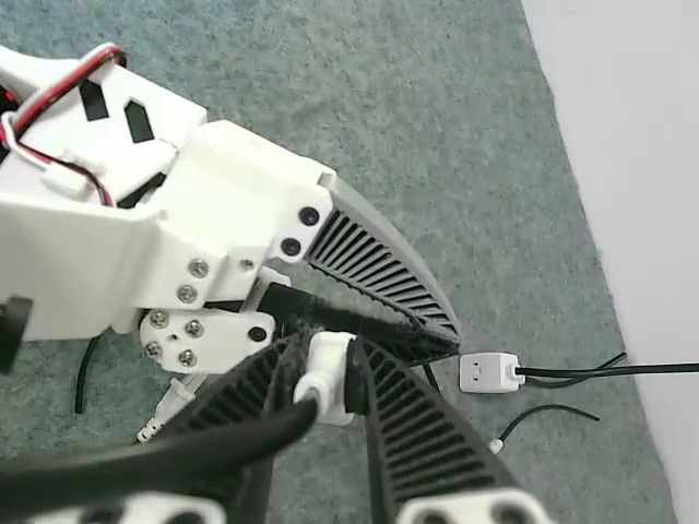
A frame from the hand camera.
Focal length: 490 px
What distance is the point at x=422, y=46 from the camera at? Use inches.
Its depth is about 18.7 in.
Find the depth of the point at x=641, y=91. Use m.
0.472 m, roughly.
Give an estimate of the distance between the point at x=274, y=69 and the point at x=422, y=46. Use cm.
Estimated: 16.2 cm.
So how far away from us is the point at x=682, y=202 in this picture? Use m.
Its depth is about 0.457 m.
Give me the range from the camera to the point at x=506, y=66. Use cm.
It's roughly 52.8 cm from the lens.
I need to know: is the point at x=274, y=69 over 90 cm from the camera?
no
